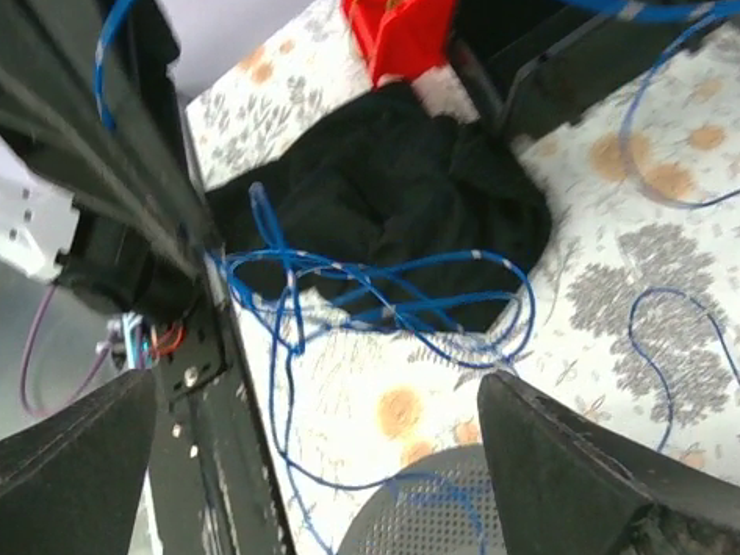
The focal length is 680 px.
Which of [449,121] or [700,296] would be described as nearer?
[700,296]

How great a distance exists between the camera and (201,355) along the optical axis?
1.990ft

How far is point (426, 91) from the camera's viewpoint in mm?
600

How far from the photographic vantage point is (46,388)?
28.24 inches

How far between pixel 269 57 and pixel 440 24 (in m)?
0.246

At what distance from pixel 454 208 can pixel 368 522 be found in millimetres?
221

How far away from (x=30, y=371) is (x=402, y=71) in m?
0.526

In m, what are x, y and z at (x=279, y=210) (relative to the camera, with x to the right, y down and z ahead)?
(-0.076, -0.055, 0.559)

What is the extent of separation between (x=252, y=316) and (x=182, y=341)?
0.257 ft

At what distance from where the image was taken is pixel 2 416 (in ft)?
2.423

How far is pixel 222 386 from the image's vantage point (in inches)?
23.06

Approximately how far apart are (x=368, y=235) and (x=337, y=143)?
0.125 m

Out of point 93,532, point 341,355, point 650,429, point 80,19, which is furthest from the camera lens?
point 341,355

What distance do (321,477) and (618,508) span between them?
44.5 cm

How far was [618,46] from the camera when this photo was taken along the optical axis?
1.524 ft

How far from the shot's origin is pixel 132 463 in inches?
4.97

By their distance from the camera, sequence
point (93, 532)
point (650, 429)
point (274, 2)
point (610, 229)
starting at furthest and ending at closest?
point (274, 2), point (610, 229), point (650, 429), point (93, 532)

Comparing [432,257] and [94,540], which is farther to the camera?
[432,257]

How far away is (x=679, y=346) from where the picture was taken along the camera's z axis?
0.419 metres

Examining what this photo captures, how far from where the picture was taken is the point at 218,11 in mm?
760

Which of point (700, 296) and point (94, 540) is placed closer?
point (94, 540)

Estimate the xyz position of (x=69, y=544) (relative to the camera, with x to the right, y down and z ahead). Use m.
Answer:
(-0.044, 0.039, 0.095)

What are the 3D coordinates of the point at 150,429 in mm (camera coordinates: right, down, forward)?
(-47, 32, 140)
